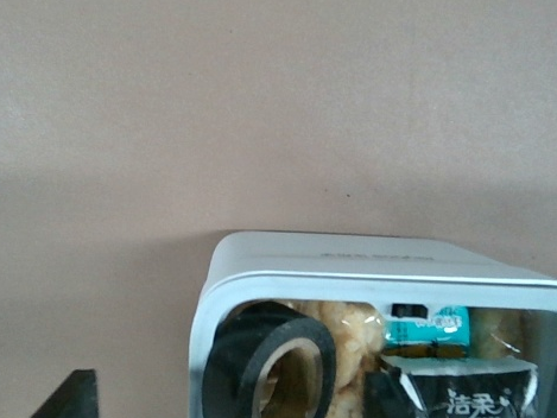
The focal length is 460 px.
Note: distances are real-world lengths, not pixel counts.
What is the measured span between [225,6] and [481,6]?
0.475 ft

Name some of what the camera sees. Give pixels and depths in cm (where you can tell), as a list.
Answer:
- black tape ring [270,386]
- teal packet [431,324]: 18.8 cm
- pale crumpled wrapper [345,348]: 17.5 cm
- black shiny wrapper [469,404]: 16.1 cm

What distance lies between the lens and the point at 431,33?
0.875ft

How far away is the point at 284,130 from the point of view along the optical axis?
0.263m

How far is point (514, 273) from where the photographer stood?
175mm

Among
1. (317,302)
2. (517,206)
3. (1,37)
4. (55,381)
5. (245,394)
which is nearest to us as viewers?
(245,394)

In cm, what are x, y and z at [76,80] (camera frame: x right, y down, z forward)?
(-11.0, -7.0, 24.7)

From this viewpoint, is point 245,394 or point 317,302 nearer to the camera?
point 245,394

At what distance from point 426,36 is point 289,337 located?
200 mm

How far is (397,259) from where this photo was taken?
0.649ft

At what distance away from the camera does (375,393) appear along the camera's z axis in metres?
0.135

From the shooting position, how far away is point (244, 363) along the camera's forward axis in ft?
0.452

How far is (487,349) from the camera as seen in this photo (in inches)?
7.54

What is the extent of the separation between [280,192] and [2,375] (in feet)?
0.646

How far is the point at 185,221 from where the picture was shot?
0.262 metres

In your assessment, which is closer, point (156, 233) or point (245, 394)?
point (245, 394)

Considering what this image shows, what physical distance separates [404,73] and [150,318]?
0.204 meters

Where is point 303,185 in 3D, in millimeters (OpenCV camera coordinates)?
(14, -13, 268)
